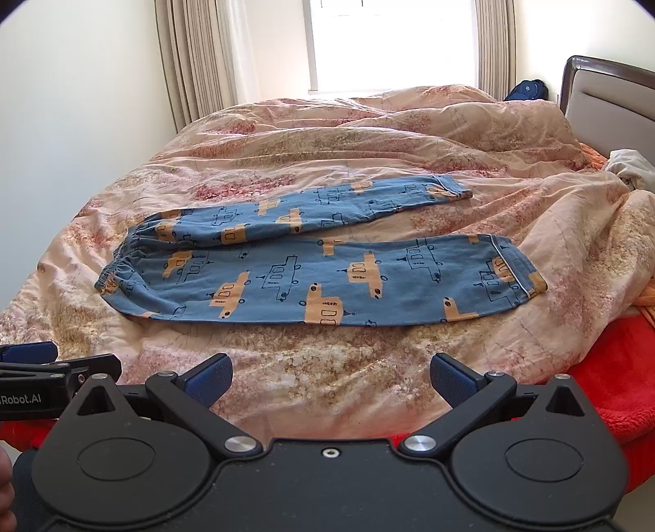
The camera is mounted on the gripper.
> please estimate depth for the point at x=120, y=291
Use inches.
15.8 in
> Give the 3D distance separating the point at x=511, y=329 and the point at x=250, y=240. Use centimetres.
40.5 cm
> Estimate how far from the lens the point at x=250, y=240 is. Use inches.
19.2 in
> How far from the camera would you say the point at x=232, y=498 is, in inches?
1.6 in
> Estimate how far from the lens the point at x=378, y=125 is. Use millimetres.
854 mm
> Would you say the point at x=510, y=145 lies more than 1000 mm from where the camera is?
No
